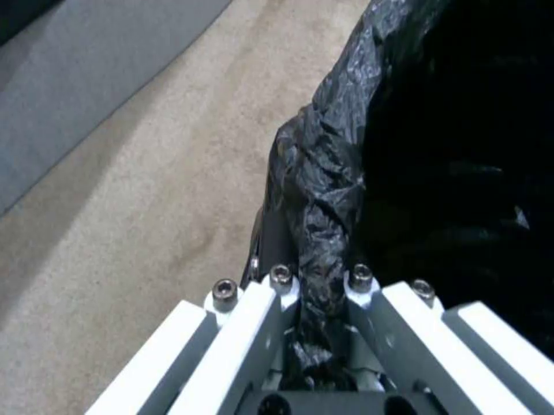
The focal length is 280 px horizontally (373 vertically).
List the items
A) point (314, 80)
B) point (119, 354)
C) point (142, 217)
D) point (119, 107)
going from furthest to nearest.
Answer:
point (314, 80) → point (119, 107) → point (142, 217) → point (119, 354)

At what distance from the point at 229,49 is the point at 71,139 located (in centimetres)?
37.1

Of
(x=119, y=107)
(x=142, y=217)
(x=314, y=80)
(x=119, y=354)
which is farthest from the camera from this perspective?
(x=314, y=80)

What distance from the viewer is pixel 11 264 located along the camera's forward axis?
430mm

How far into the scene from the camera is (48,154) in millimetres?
489

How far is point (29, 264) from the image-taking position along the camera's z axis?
432 millimetres

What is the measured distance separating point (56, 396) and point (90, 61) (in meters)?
0.401

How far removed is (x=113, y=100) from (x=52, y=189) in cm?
17.0

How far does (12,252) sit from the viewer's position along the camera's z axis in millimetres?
438

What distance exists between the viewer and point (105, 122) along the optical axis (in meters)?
0.563

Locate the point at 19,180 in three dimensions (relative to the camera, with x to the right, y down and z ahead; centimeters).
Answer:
(-42.9, -3.3, 46.2)

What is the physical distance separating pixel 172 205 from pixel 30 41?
264mm

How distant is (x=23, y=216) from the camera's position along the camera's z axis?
0.465 metres

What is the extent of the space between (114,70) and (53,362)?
1.280 feet

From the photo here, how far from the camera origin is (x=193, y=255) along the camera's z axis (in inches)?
17.98

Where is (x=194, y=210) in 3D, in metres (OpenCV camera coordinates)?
(-0.145, 0.004, 0.492)

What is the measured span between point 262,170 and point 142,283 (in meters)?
0.251

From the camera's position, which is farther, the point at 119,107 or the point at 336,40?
the point at 336,40

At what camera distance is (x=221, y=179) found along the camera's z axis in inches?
20.60

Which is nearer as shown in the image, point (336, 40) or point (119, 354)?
point (119, 354)

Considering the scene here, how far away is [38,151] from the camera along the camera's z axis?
47.1 cm

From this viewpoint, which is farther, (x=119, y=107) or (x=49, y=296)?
(x=119, y=107)

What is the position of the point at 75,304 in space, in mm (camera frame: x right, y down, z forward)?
(-298, 108, 411)
